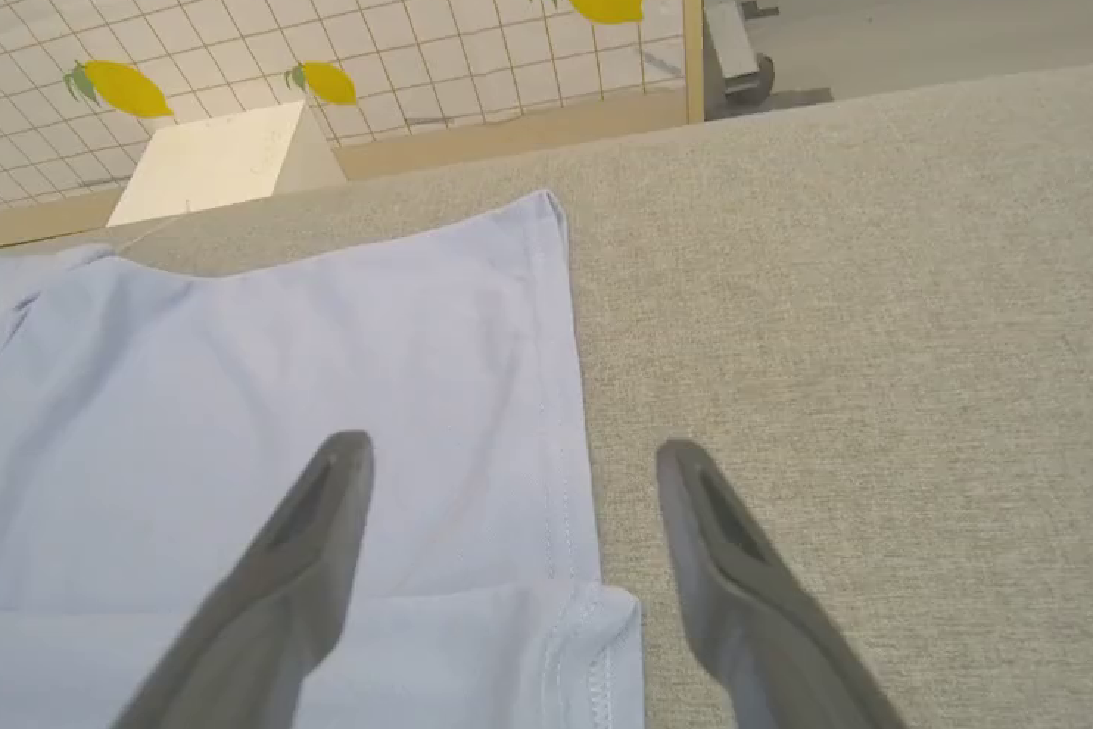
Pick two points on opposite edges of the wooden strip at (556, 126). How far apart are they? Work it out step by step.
Real span: about 40.8 cm
Edge pixels: (342, 165), (683, 104)
Apparent span = sqrt((683 - 342)^2 + (165 - 104)^2) = 346 px
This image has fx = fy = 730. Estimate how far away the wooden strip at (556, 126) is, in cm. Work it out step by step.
Depth = focal length * real span / apparent span = 730 * 40.8 / 346 = 86.1 cm
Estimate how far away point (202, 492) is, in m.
0.286
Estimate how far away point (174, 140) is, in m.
0.861
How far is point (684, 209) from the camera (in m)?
0.317
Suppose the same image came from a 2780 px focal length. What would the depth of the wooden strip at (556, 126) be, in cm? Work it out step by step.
Depth = focal length * real span / apparent span = 2780 * 40.8 / 346 = 327.8 cm
